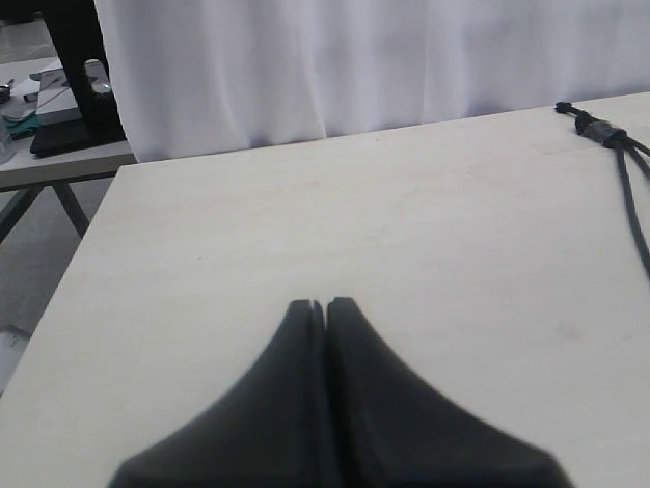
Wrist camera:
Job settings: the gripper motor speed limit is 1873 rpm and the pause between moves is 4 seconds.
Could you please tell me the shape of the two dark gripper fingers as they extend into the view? Tapered, narrowing toward the tips
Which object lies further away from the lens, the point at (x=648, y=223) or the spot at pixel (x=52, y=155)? the spot at pixel (x=52, y=155)
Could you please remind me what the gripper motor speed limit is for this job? The gripper motor speed limit is 1873 rpm.
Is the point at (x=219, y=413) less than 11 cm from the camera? yes
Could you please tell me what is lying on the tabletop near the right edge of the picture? It is a black cable.
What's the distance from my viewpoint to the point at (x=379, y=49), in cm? 62.8 cm
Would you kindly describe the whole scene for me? A pale, mostly empty tabletop fills most of the view, with two dark gripper fingers reaching in from the bottom. A white curtain hangs behind it, and a black cable lies near the right edge. Some assorted items sit on another surface in the upper left.
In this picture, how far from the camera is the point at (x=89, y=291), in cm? 45.5 cm
